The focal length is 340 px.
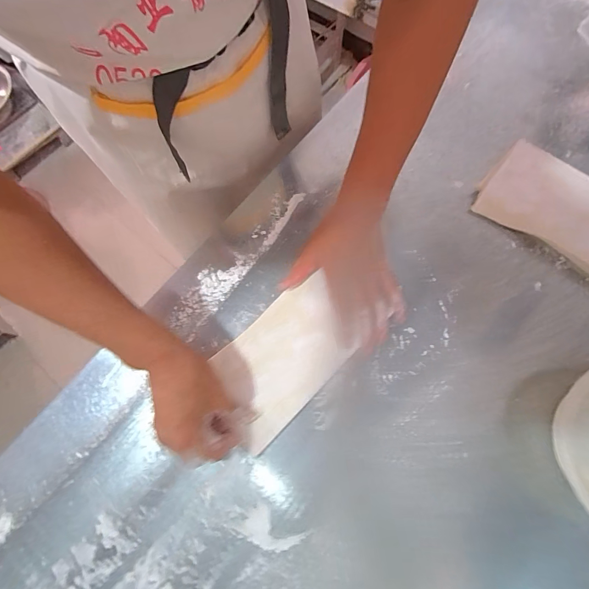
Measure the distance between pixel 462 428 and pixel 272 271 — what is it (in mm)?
323

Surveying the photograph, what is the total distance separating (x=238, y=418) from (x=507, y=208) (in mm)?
477

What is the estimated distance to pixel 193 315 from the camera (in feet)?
1.56

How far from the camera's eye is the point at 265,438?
420mm

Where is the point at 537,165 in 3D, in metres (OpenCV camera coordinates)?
(0.360, -0.191, 0.501)

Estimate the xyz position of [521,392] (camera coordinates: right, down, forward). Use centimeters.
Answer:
(29.3, 12.7, 43.8)

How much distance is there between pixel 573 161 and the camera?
1.724ft

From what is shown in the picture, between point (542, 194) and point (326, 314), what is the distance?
0.37 m

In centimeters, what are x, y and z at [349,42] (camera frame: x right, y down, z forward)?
(25.4, -116.1, 155.6)

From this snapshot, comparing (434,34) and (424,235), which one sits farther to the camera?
(424,235)

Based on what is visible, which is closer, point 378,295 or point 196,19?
point 196,19

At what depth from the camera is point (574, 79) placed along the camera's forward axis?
1.860ft

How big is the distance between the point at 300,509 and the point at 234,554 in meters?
0.09

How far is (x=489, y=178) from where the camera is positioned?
0.50 meters

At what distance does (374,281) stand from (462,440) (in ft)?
0.74

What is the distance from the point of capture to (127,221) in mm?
1714

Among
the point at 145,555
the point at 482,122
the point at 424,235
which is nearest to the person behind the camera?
the point at 145,555

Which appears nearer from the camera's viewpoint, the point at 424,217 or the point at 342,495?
the point at 342,495

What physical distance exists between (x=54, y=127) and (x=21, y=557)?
1815 mm

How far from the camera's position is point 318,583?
1.253ft

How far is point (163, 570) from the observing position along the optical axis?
0.39 m

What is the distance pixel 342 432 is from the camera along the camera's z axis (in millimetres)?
424

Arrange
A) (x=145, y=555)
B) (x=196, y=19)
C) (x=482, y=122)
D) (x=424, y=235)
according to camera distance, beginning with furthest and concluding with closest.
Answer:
(x=482, y=122) > (x=424, y=235) > (x=145, y=555) > (x=196, y=19)
